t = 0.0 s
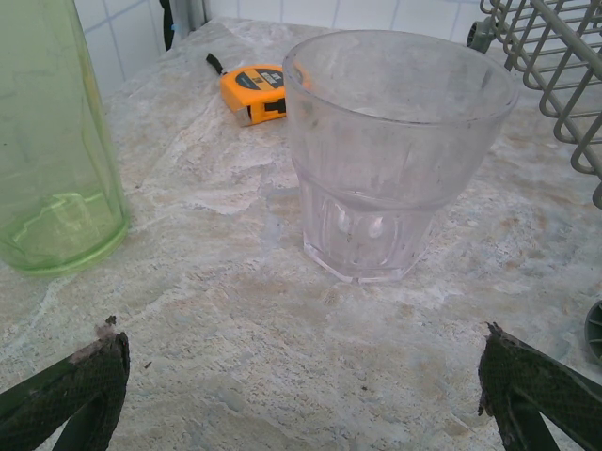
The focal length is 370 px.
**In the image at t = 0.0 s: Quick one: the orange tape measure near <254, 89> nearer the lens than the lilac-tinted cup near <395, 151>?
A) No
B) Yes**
A)

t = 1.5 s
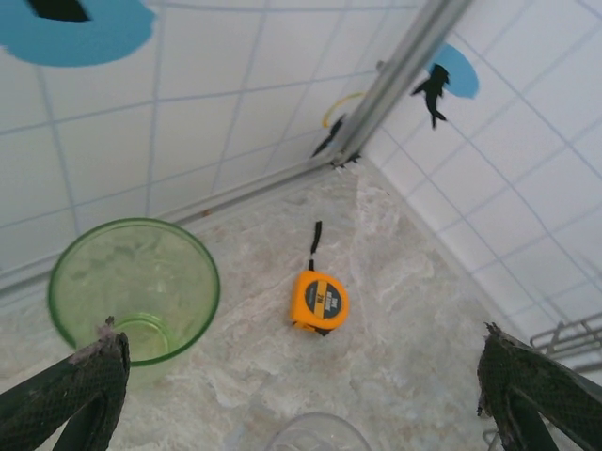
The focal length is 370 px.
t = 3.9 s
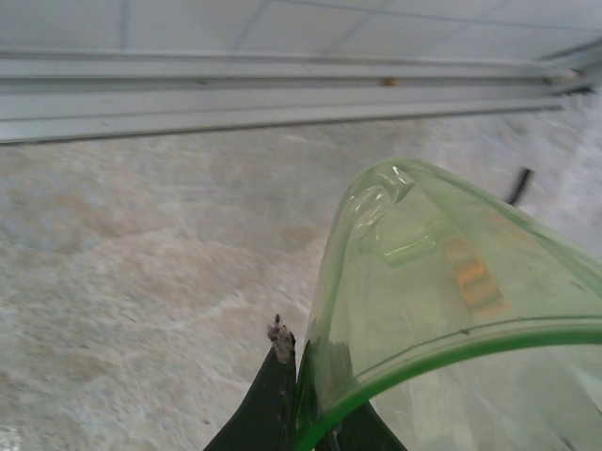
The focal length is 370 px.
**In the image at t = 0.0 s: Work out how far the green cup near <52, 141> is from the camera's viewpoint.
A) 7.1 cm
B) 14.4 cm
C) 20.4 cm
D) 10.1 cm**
B)

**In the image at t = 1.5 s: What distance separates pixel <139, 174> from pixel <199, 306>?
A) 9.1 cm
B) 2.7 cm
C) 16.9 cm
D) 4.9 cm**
C)

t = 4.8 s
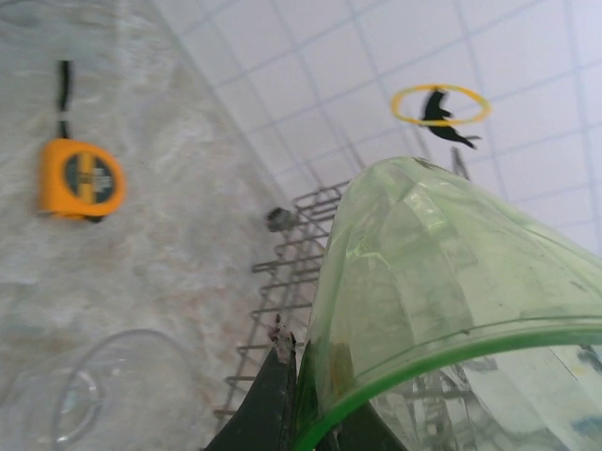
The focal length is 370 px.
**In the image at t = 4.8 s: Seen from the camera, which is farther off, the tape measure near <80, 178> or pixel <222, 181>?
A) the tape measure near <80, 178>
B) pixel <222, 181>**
B)

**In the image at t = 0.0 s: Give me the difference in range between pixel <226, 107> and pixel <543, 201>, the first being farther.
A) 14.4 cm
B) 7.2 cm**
B)

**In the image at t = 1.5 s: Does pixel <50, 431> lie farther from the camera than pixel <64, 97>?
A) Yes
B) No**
B)

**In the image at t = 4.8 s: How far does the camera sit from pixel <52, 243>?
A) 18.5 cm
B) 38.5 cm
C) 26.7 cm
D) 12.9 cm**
C)

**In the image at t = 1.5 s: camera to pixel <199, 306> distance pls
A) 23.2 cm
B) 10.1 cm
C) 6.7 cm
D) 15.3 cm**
A)

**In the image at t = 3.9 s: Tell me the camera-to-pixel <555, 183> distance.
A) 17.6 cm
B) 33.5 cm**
B)

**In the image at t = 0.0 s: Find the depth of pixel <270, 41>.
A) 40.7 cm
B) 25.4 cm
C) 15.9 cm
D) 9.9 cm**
A)

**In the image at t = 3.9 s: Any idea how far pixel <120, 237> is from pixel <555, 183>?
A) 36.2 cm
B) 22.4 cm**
A)

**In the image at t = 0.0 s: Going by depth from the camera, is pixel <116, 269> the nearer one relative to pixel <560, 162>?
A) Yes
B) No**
A)

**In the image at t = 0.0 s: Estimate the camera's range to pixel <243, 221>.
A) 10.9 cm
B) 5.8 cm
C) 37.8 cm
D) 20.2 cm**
D)

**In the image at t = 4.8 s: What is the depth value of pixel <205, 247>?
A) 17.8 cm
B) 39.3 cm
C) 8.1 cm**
B)

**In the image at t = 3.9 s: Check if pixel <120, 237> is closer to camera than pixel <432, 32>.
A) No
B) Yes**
B)

